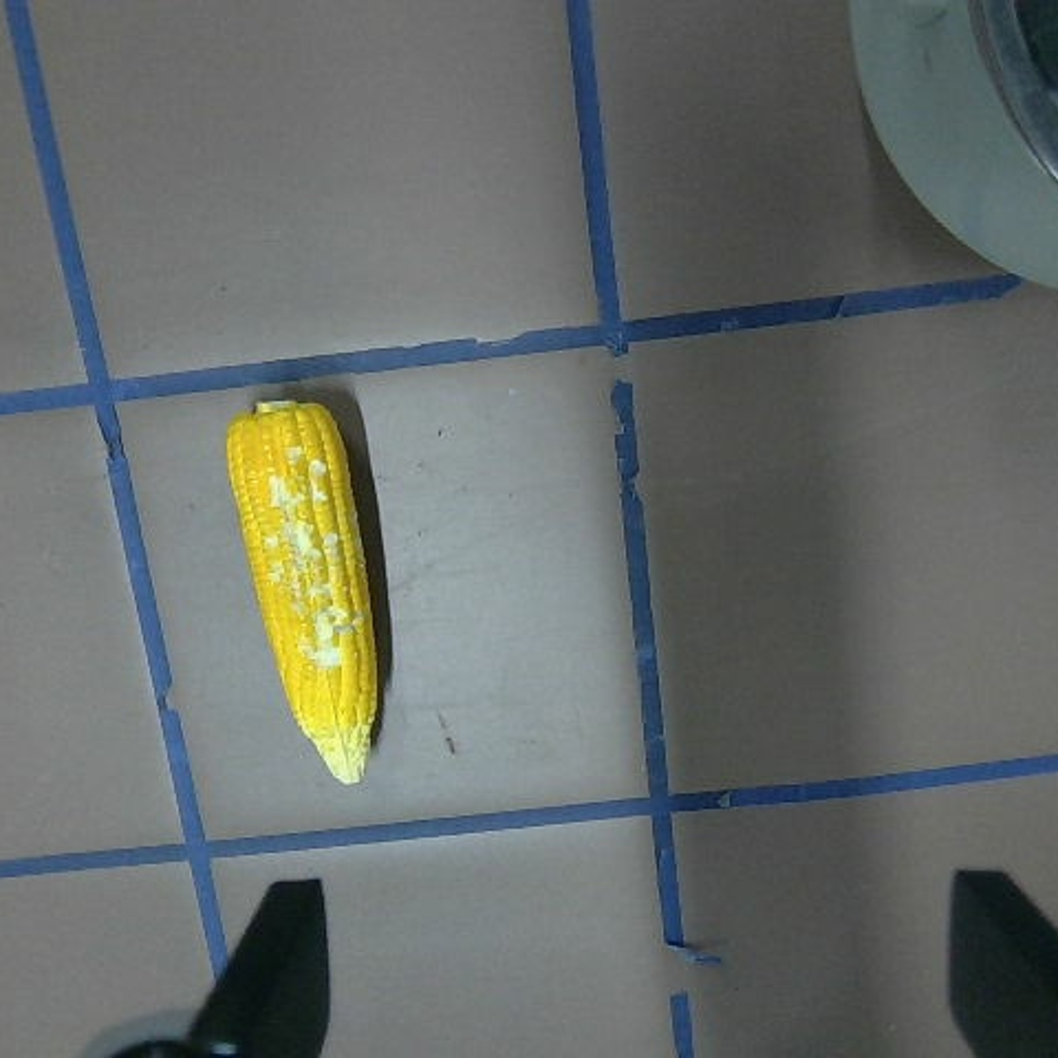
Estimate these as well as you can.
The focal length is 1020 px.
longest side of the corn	18 cm
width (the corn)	5 cm
